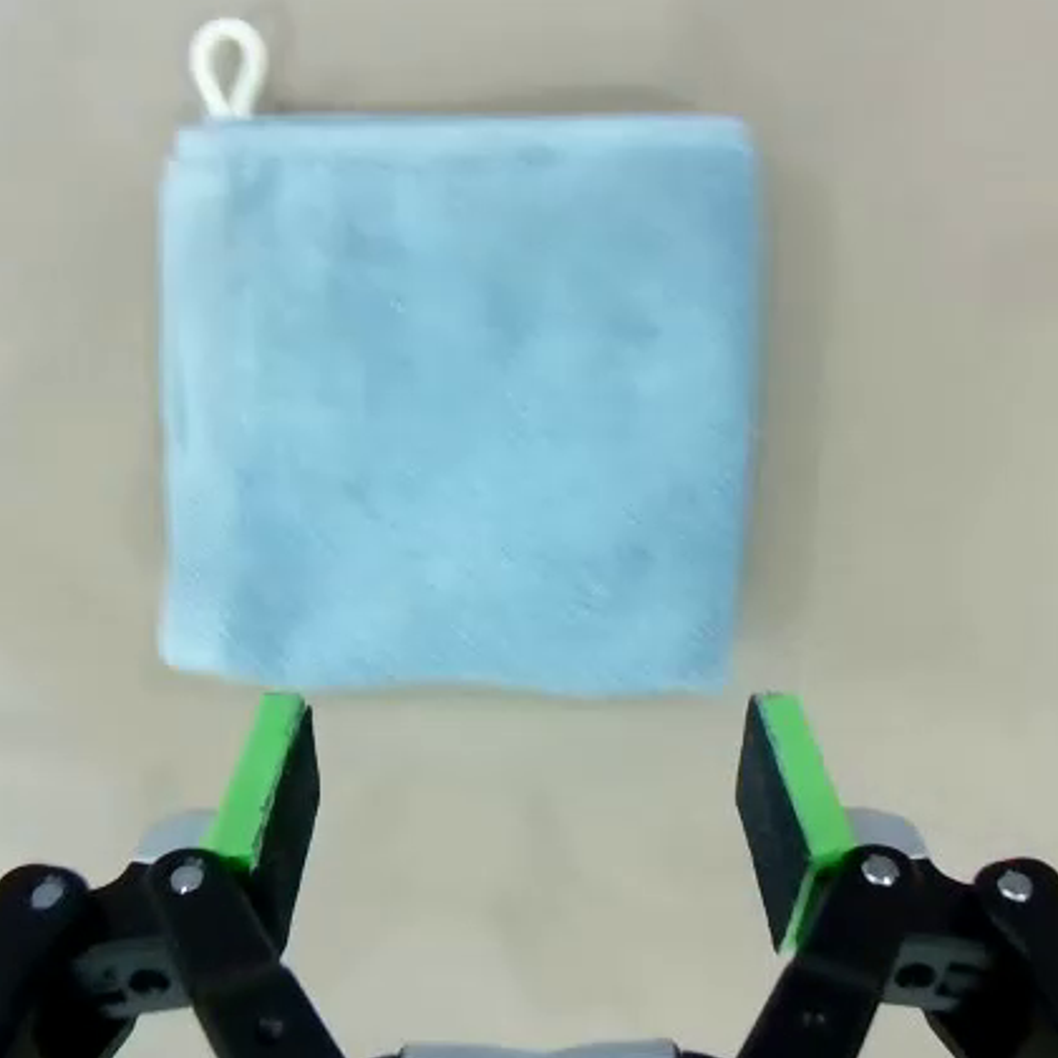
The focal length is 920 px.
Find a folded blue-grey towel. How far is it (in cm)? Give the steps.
Pixel: (452, 401)
Edges: (456, 682), (462, 116)
Size in pixels = √((462 - 456)² + (682 - 116)²) = 566 px
Real size ≈ 16.8 cm
Depth = focal length × real size / size in pixels = 920 × 16.8 / 566 = 27.3 cm
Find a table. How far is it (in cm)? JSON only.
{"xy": [1056, 366], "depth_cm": 24.9}
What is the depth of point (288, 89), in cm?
25.9
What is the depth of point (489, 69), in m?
0.25
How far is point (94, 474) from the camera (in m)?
0.30
